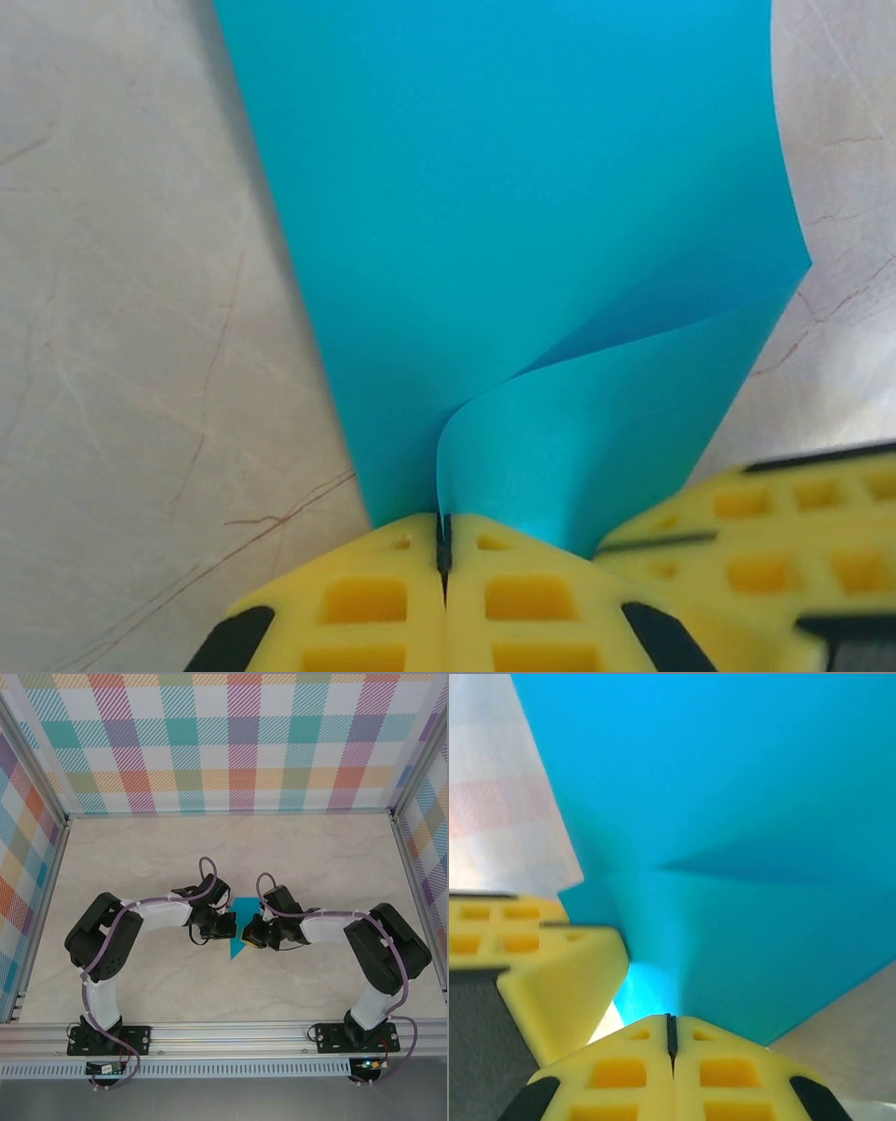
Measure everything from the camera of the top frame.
In the left-right direction, the sheet near x=533, y=209 is displaced from the claw by 1.4 cm to the right.
In the wrist camera image, the vertical offset of the sheet near x=533, y=209 from the gripper's pointing line is 5.3 cm up.
